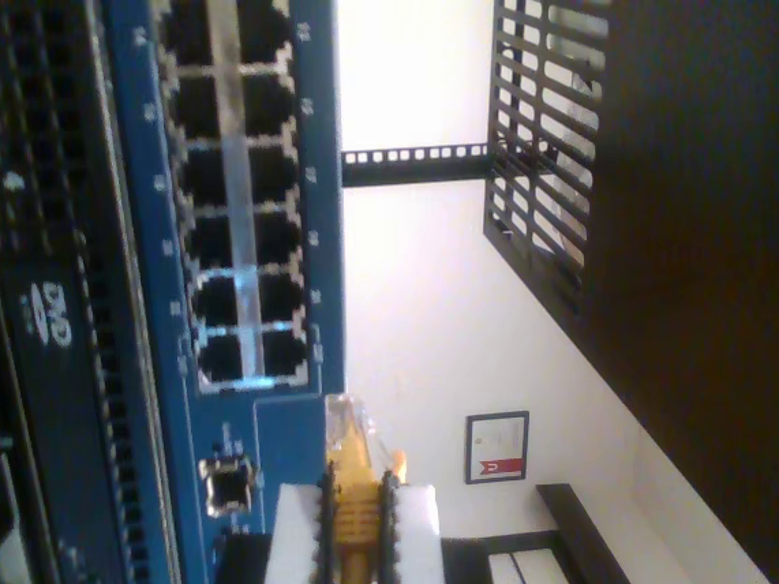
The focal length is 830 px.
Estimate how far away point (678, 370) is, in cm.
34.0
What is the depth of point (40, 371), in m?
0.170
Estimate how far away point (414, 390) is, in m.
3.893
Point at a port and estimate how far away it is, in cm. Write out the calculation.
Pixel: (228, 476)
Edges: (206, 489), (254, 480)
Size in the image = sqrt((254 - 206)^2 + (489 - 480)^2) = 49 px
Real size ≈ 1.2 cm
Distance from the camera = focal length * real size / size in the image = 830 * 1.2 / 49 = 20.3 cm
